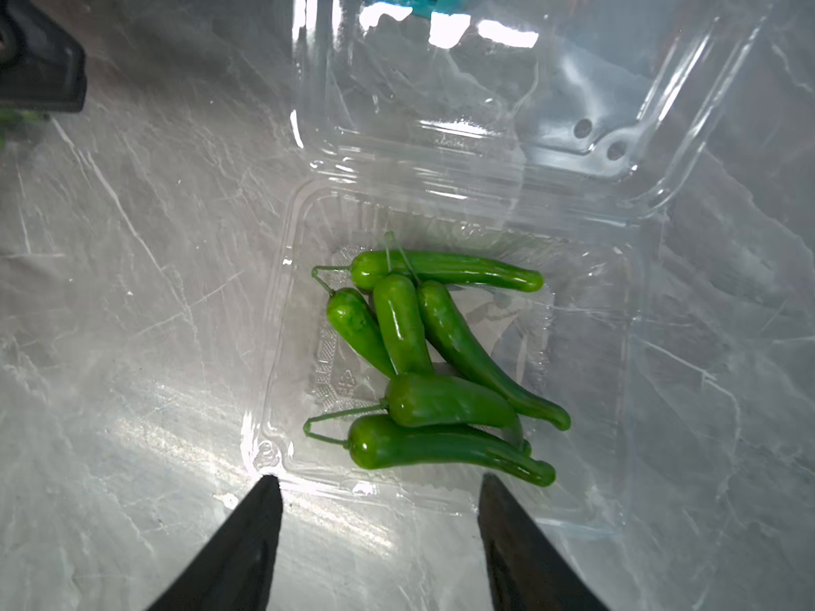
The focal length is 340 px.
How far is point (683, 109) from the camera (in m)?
0.230
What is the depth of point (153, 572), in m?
0.194
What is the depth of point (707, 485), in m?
0.208
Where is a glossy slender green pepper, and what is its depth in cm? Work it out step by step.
Pixel: (397, 306)
Opposite edges: (381, 331), (422, 321)
Span in pixels = √((422 − 381)² + (331 − 321)²) = 42 px
True span ≈ 2.2 cm
Distance from the camera = focal length × true span ÷ span in pixels = 340 × 2.2 ÷ 42 = 17.8 cm
